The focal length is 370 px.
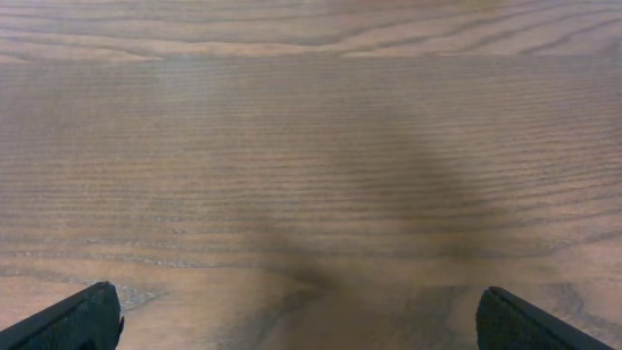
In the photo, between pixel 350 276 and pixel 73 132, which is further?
pixel 73 132

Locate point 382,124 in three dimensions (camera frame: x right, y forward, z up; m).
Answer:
(0.048, 0.252, 0.034)

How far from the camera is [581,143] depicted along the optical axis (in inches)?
9.76

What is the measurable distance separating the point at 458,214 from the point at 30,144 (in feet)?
0.898

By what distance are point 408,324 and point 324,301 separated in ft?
0.140

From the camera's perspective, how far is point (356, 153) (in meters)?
0.237

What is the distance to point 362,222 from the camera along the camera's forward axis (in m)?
0.212

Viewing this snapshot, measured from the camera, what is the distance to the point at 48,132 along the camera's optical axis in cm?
23.9

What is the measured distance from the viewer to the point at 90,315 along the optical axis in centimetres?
8.0

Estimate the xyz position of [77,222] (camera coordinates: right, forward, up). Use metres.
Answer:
(-0.134, 0.205, -0.027)

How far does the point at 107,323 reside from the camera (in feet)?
0.288

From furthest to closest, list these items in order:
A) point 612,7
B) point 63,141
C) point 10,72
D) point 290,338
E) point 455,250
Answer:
point 612,7
point 10,72
point 63,141
point 455,250
point 290,338

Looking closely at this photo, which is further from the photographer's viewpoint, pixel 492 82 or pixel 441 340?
pixel 492 82

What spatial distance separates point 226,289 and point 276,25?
218 mm

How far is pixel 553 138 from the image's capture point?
0.821 ft

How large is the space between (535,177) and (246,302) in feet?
0.618

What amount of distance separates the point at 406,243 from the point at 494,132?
0.106 metres

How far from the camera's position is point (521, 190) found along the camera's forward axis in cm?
22.7

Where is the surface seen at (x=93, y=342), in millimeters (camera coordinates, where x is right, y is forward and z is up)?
(-50, 82, -39)

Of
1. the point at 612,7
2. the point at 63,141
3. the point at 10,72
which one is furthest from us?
the point at 612,7

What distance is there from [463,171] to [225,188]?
14.7cm

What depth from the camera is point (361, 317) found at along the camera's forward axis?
18.4cm

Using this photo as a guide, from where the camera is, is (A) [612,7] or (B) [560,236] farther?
(A) [612,7]
